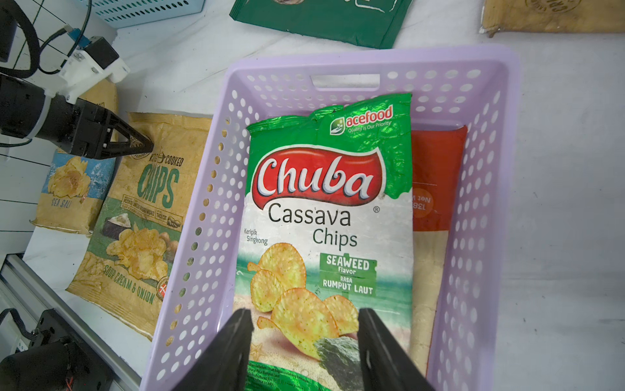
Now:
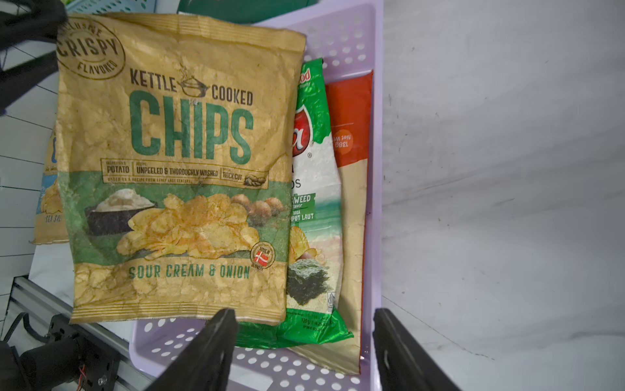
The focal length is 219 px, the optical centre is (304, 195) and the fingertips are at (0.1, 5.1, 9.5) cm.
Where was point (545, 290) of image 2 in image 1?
out of view
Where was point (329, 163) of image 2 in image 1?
[403, 227]
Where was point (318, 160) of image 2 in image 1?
[388, 219]
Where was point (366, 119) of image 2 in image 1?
[453, 183]
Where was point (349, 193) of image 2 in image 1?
[419, 268]
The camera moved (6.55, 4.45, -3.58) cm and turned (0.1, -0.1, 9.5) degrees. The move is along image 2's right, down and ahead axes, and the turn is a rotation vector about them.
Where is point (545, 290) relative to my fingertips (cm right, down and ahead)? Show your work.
Match in image 1: out of view, so can't triangulate
Depth ≈ 18.7 cm
Right of the camera ≈ 20.7 cm
Down from the camera ≈ 7.5 cm
Offset = (right, down, depth) - fingertips = (20.7, 7.5, 18.7) - (0.1, 5.1, 9.5) = (20.6, 2.4, 9.2) cm
If I closed now, would that point be between the fingertips? no
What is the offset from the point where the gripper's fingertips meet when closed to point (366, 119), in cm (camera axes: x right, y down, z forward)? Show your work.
Match in image 1: (453, 183)
Lens distortion: small
With the camera's turn undone = (453, 183) rotated by (-0.1, 0.1, -9.5) degrees = (450, 159)
Shift in x = 450 - 366 = 84 px
Pixels from centre = 450 - 304 = 146 px
Depth = (focal length × move right - pixels from centre × move ahead) / shift = (219 × 6.55 - 146 × (-3.58)) / 84 = (1434.45 - (-522.68)) / 84 = 1957.13 / 84 = 23.3 cm
Right of the camera ≈ 6.6 cm
Down from the camera ≈ -7.5 cm
Offset = (right, down, depth) - fingertips = (6.6, -7.5, 23.3) - (0.1, 5.1, 9.5) = (6.5, -12.6, 13.8) cm
If I closed now, would that point be between the fingertips? no
